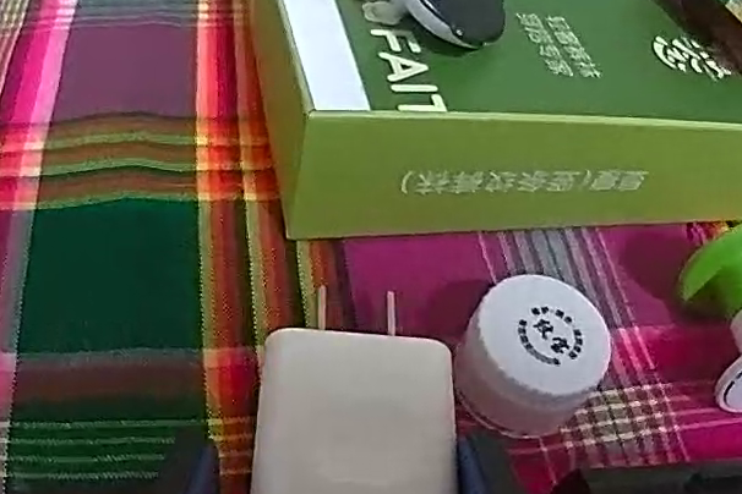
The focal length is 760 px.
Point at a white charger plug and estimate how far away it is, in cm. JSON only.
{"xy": [350, 460], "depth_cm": 11.3}
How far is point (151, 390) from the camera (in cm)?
13.6
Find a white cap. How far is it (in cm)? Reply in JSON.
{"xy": [535, 344], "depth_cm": 13.1}
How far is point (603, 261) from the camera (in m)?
0.17
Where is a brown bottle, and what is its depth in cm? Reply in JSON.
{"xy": [729, 3], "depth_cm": 22.3}
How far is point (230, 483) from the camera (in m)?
0.13
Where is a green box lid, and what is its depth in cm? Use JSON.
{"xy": [576, 159], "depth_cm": 15.2}
